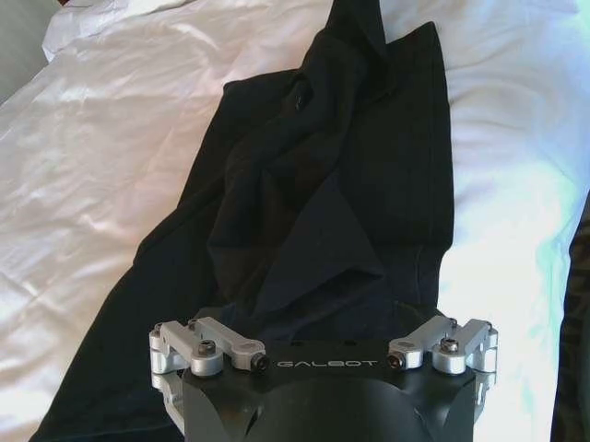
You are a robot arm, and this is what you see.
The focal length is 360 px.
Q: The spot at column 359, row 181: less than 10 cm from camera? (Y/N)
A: N
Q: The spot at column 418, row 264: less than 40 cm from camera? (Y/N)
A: Y
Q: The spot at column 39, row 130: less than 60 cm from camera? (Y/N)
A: N
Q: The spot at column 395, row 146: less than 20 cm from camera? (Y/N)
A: N
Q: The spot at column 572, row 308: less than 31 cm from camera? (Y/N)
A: N
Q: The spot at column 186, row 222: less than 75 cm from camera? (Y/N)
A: Y
